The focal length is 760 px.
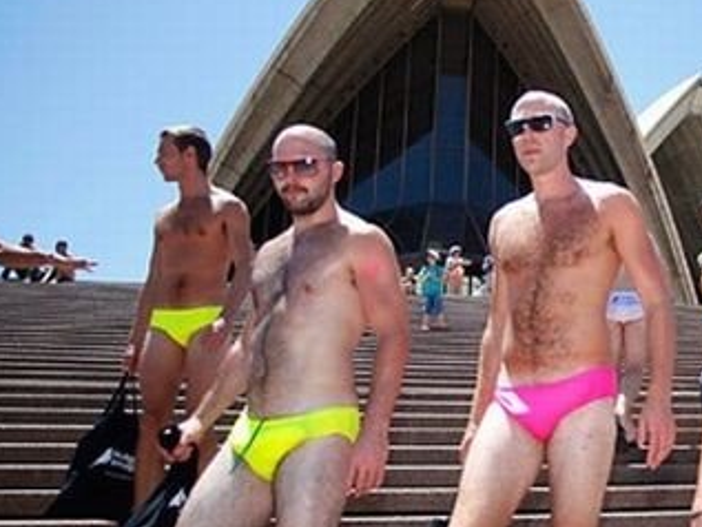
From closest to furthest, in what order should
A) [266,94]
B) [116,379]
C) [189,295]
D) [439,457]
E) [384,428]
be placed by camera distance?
[384,428] → [189,295] → [439,457] → [116,379] → [266,94]

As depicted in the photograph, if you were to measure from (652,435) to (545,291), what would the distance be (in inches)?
25.0

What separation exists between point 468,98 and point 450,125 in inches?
56.7

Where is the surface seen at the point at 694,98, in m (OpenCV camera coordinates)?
(14.60, -6.98, 31.45)

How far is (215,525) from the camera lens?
2.52 meters

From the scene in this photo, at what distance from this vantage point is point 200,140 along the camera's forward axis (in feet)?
14.5

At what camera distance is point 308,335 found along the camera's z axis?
274cm

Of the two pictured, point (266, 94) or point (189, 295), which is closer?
point (189, 295)

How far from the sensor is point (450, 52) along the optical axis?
105ft

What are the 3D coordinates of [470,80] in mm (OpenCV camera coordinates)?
(5120, -7659, 32022)

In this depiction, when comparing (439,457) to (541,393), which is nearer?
(541,393)

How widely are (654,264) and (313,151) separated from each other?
134 centimetres

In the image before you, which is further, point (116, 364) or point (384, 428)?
point (116, 364)

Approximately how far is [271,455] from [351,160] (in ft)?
95.5

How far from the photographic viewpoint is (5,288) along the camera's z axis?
44.2 ft

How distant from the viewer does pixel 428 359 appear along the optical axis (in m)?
9.05

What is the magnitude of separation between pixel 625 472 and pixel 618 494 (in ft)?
1.41

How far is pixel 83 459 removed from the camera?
401 cm

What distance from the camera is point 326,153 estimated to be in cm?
291

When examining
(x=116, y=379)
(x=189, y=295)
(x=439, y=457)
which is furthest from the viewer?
(x=116, y=379)

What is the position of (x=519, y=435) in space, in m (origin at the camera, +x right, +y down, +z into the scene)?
(0.60, 0.61, 2.60)

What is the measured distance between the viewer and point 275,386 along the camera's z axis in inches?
106

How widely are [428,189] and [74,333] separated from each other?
70.7ft
